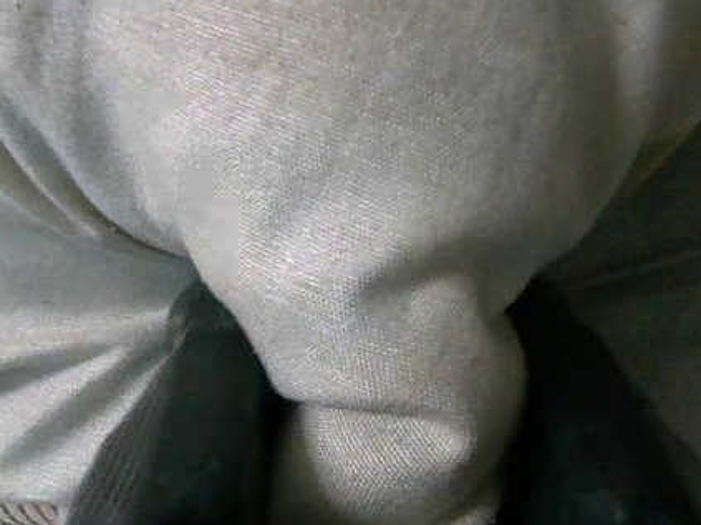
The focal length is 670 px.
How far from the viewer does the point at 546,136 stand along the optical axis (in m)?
0.056

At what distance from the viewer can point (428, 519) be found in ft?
0.207

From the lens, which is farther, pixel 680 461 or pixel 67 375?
pixel 67 375

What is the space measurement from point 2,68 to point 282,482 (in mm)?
48

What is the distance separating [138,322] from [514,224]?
0.058 m

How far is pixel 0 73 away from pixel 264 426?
0.042 meters

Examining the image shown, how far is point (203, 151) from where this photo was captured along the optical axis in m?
0.057

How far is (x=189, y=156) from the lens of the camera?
5.8cm

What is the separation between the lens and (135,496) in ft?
0.182

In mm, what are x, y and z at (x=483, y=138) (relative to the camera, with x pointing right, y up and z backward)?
(10, 10, -54)

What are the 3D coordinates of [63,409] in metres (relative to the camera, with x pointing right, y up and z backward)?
(-0.043, -0.022, -0.099)

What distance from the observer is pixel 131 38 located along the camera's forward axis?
57mm

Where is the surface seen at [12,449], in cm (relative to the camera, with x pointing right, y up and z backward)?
(-5.4, -3.0, -10.3)

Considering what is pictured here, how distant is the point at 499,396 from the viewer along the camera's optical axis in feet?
0.206

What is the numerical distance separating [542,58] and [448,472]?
36 millimetres

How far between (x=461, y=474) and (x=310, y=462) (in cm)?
1.4

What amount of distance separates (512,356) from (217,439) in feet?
0.094

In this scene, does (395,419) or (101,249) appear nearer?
(395,419)

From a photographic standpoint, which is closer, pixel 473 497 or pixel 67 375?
pixel 473 497

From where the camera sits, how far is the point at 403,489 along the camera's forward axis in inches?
2.41

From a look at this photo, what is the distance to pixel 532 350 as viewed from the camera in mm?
70
